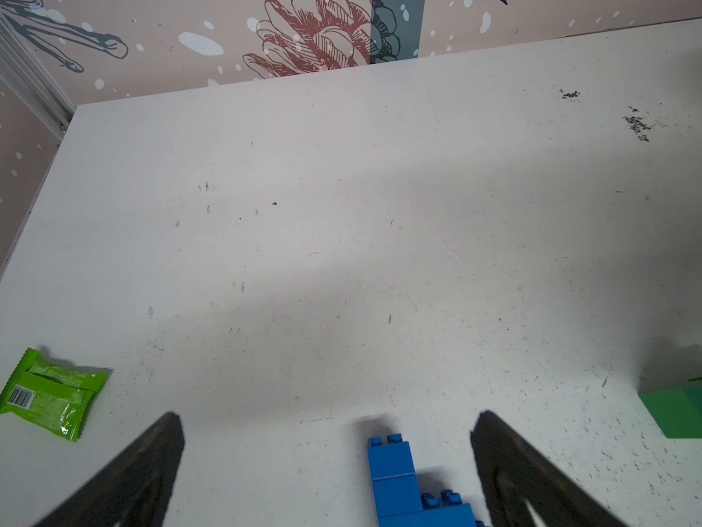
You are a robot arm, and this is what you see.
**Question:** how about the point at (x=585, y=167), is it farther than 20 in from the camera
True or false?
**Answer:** False.

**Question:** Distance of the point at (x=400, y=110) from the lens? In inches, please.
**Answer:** Around 17.6 in.

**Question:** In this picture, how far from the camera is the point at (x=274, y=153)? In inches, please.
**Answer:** Around 15.9 in.

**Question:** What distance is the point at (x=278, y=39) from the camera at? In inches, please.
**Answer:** Around 18.5 in.

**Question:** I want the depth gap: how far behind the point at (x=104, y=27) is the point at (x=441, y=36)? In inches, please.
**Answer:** Around 4.7 in.

